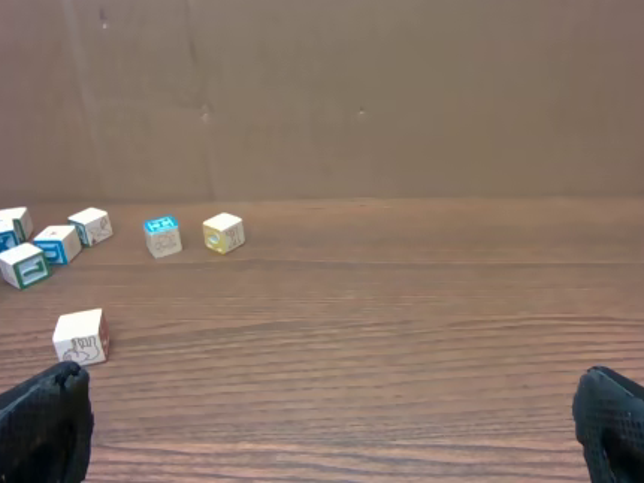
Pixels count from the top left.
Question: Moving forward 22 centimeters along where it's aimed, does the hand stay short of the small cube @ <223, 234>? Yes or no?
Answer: yes

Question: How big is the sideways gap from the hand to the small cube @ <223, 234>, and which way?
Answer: About 12.7 centimeters left, I think.

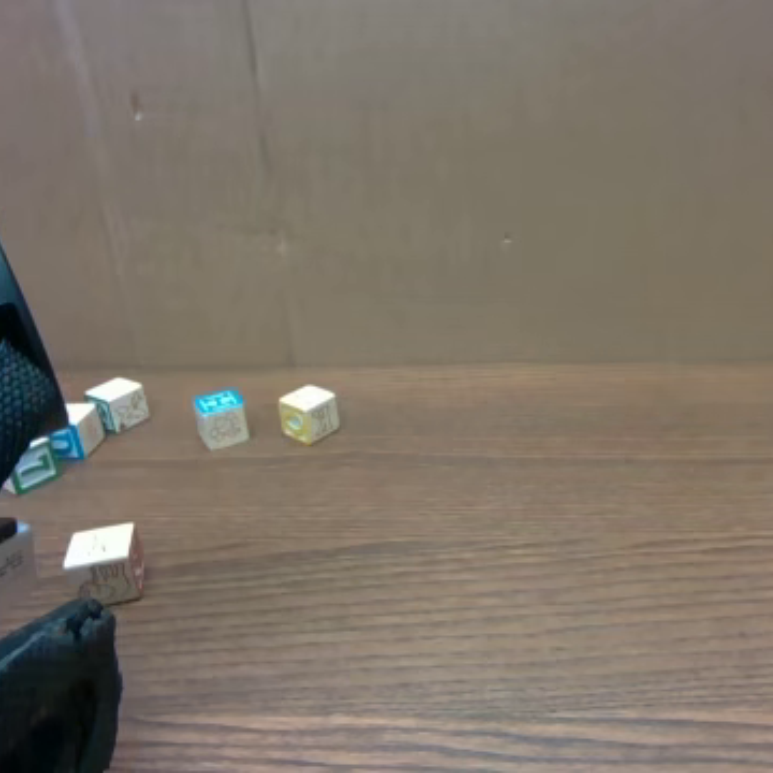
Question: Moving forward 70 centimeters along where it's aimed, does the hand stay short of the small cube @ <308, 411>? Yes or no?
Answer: no

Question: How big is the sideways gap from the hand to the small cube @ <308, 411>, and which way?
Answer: About 12.7 centimeters left, I think.

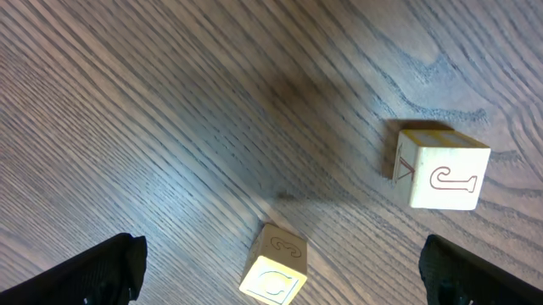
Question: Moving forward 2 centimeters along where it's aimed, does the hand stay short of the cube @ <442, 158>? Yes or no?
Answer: yes

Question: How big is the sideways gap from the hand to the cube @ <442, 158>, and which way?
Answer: About 7.5 centimeters right, I think.

